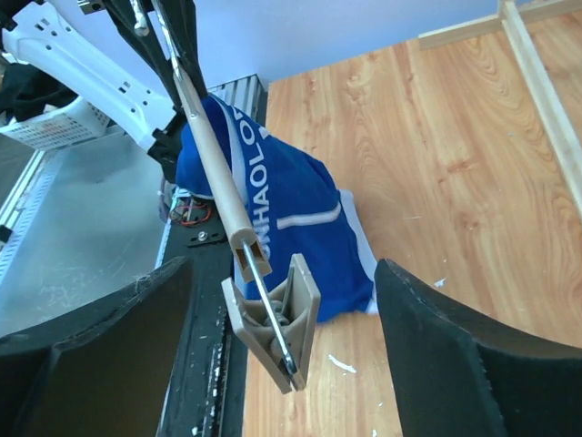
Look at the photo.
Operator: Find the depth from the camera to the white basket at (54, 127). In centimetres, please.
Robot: roughly 82.7 cm
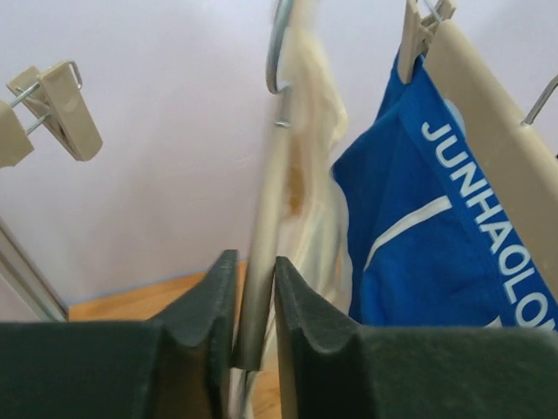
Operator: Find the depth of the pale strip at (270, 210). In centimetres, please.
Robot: roughly 14.3 cm
